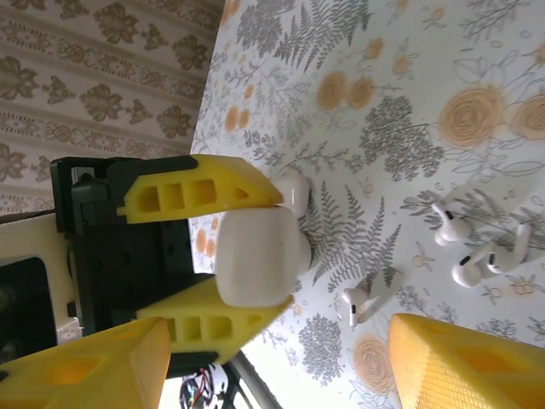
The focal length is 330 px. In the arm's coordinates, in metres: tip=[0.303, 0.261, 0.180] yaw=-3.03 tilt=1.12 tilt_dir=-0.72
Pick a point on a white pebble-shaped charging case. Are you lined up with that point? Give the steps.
White pebble-shaped charging case: at (255, 256)
Spot straight below the gripper: (515, 311)
Offset right in the image ≈ -0.019 m
Offset up in the image ≈ 0.024 m
Image right, in the arm's axes = (cos(yaw), sin(yaw)) = (cos(-3.03), sin(-3.03)) = (-0.994, -0.111)
Image up, in the arm's axes = (-sin(yaw), cos(yaw)) = (0.111, -0.994)
Move = offset right * image right + offset up * image up = -0.019 * (-0.994, -0.111) + 0.024 * (0.111, -0.994) = (0.022, -0.022) m
New position = tip + move = (0.303, 0.261) + (0.022, -0.022) = (0.325, 0.239) m
Distance to move = sqrt(0.022^2 + (-0.022)^2) = 0.031 m
Lined up (within 0.02 m)? 0.031 >= 0.02, so no
